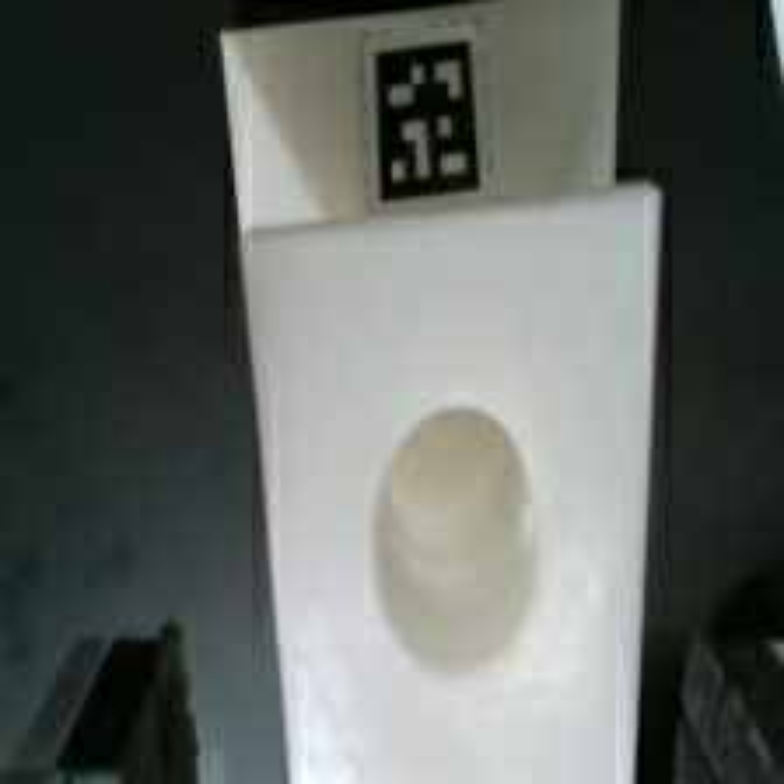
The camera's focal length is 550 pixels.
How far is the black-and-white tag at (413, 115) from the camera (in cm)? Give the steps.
Actual span ≈ 2.8 cm
Opposite edges: (364, 120), (486, 109)
Span in pixels = √((486 − 364)² + (120 − 109)²) = 122 px
Distance from the camera = focal length × actual span ÷ span in pixels = 550 × 2.8 ÷ 122 = 12.6 cm
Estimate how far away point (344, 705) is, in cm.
8.8
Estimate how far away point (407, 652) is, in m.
0.087
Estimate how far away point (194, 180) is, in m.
0.135
